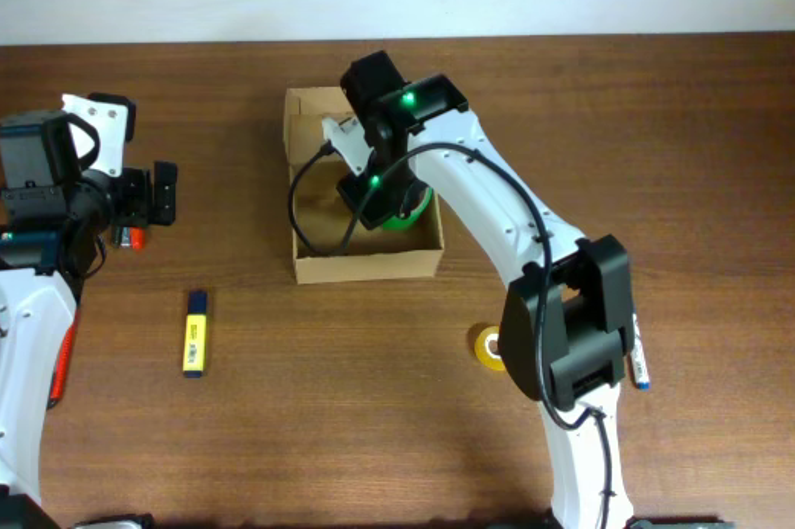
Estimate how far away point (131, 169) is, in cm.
69.3
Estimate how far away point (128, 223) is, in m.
0.717
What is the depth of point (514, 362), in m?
0.582
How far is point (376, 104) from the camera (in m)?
0.663
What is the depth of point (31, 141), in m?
0.562
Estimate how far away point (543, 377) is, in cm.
54.2
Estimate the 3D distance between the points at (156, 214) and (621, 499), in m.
0.539
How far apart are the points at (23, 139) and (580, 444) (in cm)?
53.1
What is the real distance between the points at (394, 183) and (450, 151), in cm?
15.6
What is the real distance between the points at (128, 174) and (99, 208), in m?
0.058
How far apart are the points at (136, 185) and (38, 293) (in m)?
0.215
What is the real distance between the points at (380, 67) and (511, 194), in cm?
22.7
